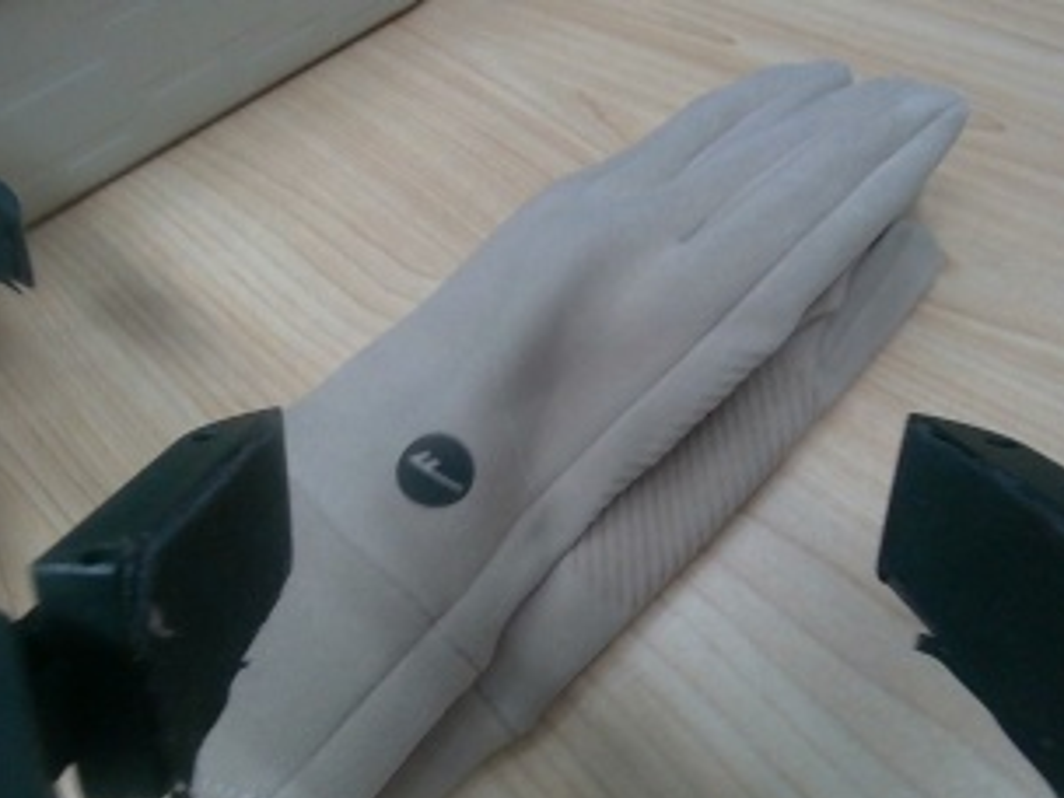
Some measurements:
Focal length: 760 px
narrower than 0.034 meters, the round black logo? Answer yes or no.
Yes.
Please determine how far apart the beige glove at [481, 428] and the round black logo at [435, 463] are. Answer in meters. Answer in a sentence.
It comes to 0.012 meters.
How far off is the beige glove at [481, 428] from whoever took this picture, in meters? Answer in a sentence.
Its depth is about 0.150 meters.
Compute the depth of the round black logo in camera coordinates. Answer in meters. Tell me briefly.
0.144 meters, roughly.
